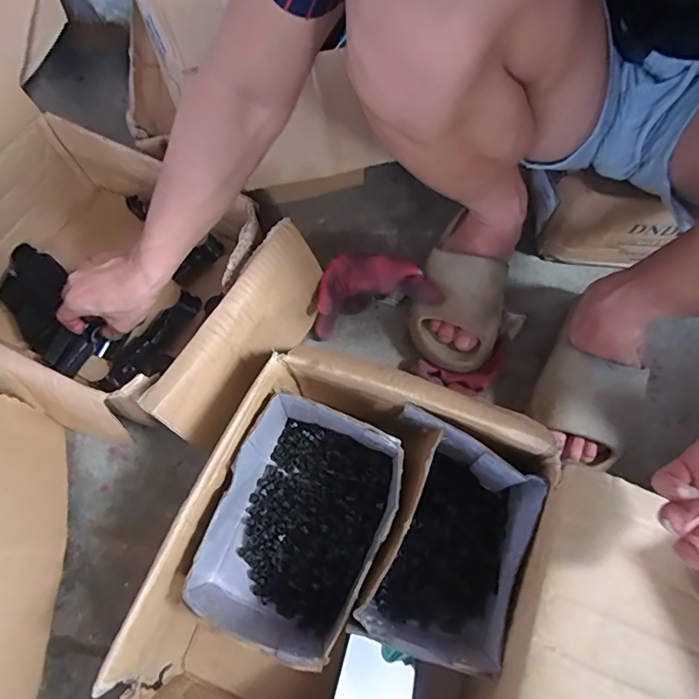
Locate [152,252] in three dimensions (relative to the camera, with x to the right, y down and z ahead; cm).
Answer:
(-20.4, -10.0, 47.7)

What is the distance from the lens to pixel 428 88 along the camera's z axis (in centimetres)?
26.4

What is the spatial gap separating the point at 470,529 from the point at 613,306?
0.915 ft

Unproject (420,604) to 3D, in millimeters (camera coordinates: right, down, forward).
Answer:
(73, 262, 473)

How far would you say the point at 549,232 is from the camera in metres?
0.620

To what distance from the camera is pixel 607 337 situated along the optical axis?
1.643 ft

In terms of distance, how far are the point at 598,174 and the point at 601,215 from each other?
0.051 meters

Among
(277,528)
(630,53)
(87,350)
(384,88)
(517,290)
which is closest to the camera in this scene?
(384,88)

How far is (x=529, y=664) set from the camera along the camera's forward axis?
35.2 cm

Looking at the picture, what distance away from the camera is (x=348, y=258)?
0.598 meters

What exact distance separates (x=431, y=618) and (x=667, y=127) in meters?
0.527

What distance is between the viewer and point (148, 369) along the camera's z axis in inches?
22.52

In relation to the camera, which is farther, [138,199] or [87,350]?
[138,199]

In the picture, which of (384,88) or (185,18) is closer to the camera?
(384,88)

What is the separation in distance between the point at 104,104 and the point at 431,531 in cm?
83.9

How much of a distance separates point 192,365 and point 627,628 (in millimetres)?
441

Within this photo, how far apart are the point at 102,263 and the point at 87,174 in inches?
9.66

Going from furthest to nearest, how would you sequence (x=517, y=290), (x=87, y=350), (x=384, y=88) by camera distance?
(x=517, y=290) → (x=87, y=350) → (x=384, y=88)

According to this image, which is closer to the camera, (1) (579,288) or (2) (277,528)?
(2) (277,528)

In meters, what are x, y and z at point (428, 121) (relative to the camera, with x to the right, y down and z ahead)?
(0.051, -0.145, 0.293)

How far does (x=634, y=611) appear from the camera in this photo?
1.218ft

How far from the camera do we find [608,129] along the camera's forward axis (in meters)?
0.452

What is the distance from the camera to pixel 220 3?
1.671 feet
